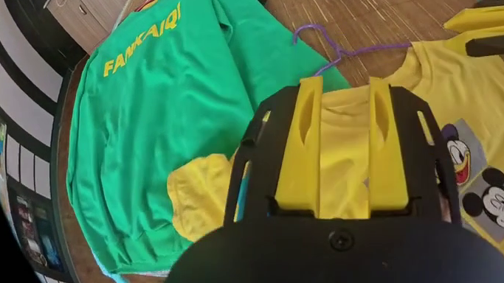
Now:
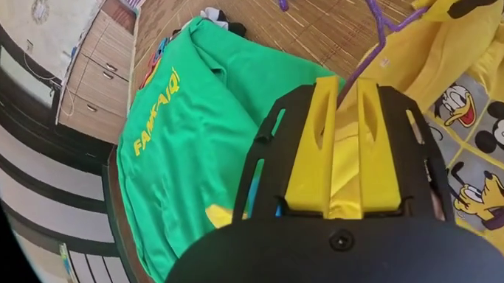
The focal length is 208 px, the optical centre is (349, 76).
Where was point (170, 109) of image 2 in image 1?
[157, 44]
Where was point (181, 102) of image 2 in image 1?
[171, 41]
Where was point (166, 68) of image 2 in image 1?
[171, 1]
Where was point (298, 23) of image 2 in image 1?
[322, 16]
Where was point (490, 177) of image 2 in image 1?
hidden
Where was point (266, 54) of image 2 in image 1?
[280, 31]
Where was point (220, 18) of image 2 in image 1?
out of view
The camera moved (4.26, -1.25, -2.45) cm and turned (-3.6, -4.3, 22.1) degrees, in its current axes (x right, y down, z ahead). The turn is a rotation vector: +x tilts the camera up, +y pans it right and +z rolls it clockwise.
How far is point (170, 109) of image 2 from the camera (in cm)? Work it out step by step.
Match in image 1: (157, 44)
Lens distortion: too large to triangulate
Depth ≈ 41.5 cm
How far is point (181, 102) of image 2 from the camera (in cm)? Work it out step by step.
Match in image 1: (171, 41)
Lens distortion: too large to triangulate
Depth ≈ 41.2 cm
